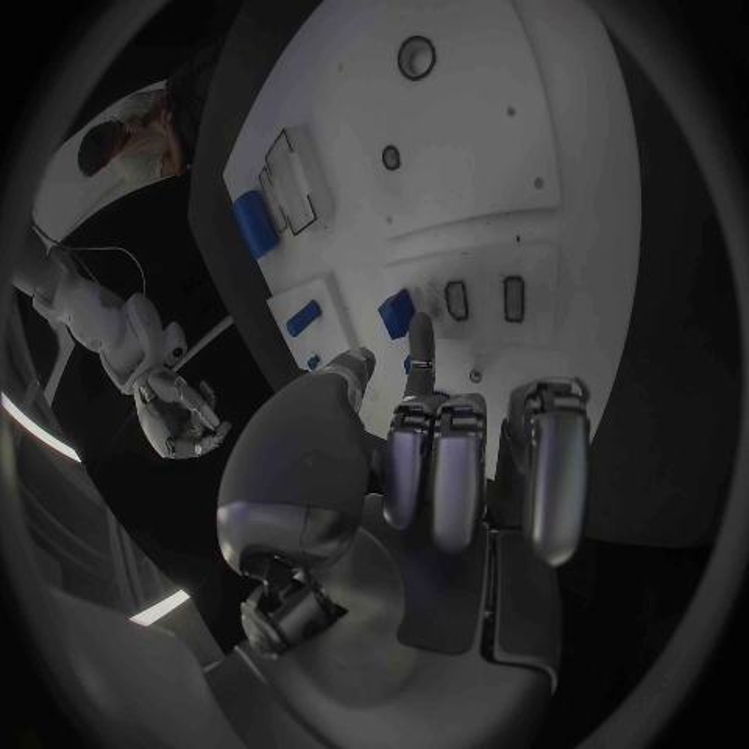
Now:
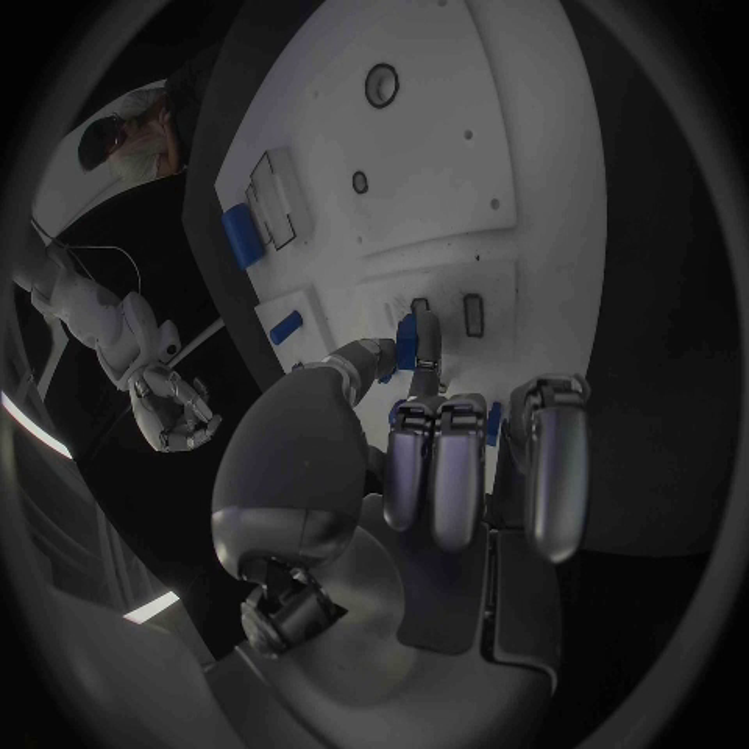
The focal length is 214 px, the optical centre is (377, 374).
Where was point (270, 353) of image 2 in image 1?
[284, 348]
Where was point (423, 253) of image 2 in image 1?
[459, 234]
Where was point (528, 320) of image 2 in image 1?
[567, 305]
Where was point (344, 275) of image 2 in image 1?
[368, 260]
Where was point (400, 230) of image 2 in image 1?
[436, 208]
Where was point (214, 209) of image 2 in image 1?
[223, 199]
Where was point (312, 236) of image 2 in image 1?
[333, 219]
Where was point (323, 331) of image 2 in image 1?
[343, 321]
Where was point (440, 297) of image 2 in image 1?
[478, 280]
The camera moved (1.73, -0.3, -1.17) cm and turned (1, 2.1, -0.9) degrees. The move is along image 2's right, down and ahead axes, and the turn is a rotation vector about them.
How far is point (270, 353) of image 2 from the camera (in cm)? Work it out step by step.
Match in image 1: (284, 348)
Lens distortion: too large to triangulate
Depth ≈ 41.5 cm
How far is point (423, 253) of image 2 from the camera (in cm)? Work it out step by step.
Match in image 1: (459, 234)
Lens distortion: too large to triangulate
Depth ≈ 13.1 cm
